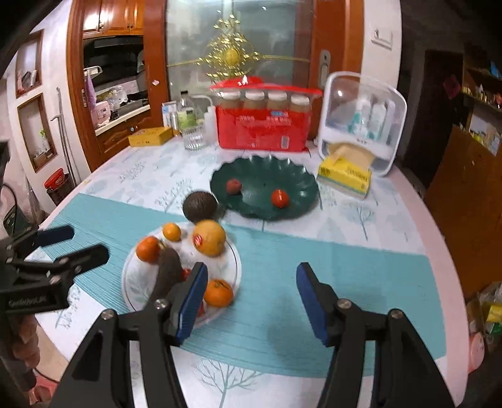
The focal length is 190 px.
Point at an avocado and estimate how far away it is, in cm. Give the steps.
Location: (200, 206)
Opposite edges: (182, 210), (217, 202)
Size in the image = √((217 - 182)² + (210 - 202)²) = 36 px
Real size ≈ 6.5 cm
Depth = focal length · real size / size in the image = 190 · 6.5 / 36 = 34.3 cm
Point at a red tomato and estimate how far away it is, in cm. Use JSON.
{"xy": [279, 198], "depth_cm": 37.1}
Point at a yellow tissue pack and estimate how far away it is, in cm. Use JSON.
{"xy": [345, 177], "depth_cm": 41.7}
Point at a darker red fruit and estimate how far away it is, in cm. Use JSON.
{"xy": [234, 186], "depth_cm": 40.0}
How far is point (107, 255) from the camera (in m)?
0.13
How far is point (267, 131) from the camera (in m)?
0.54
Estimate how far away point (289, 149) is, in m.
0.59
